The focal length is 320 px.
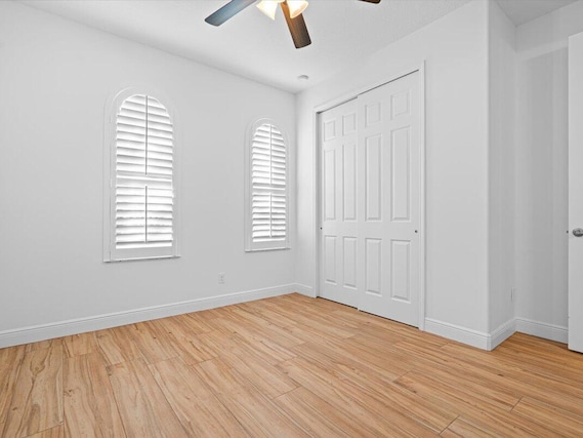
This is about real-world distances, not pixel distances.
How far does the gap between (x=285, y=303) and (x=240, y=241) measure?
98 cm

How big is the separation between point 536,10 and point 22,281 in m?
5.06

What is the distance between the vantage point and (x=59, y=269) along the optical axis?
9.43ft

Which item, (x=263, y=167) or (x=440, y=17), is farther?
(x=263, y=167)

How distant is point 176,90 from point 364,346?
328 centimetres

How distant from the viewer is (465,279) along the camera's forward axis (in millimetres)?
2724

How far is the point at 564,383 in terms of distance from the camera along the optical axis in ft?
6.72

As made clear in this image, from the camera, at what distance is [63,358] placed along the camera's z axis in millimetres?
2447

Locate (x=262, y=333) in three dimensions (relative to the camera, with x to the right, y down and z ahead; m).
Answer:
(-0.27, 1.08, 2.98)

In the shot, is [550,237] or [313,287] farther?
[313,287]

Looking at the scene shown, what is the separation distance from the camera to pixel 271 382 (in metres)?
2.10

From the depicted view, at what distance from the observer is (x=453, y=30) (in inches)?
110

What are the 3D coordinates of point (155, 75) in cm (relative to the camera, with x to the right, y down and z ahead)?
(-147, -155, 342)

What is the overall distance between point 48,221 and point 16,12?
5.88 feet

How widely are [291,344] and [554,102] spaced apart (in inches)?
124

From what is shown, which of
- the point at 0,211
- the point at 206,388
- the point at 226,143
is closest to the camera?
the point at 206,388

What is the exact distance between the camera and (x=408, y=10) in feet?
9.17

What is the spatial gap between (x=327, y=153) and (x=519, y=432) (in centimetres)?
336

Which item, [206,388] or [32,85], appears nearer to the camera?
[206,388]

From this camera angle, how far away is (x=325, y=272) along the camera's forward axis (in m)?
4.31

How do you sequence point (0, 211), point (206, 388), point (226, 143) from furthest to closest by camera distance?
point (226, 143) > point (0, 211) > point (206, 388)

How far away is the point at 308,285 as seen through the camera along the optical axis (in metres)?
4.45

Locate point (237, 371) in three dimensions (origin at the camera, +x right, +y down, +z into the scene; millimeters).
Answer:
(-384, 1080, 2241)
